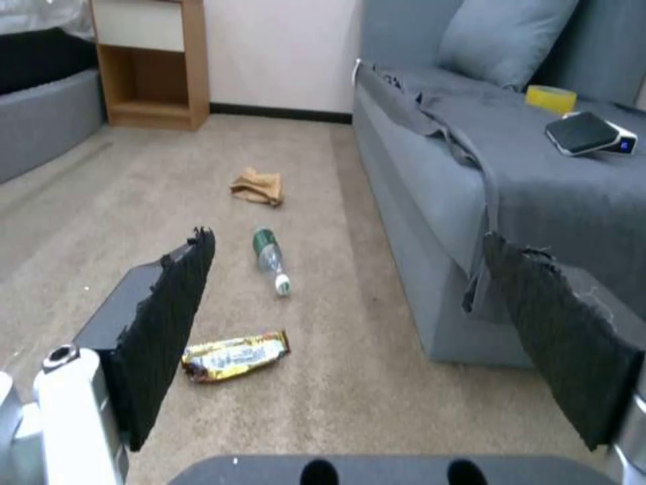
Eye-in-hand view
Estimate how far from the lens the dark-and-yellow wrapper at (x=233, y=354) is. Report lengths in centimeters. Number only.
59.6

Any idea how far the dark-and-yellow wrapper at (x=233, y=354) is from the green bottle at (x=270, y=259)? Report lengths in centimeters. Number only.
22.4

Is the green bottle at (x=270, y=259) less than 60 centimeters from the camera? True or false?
false

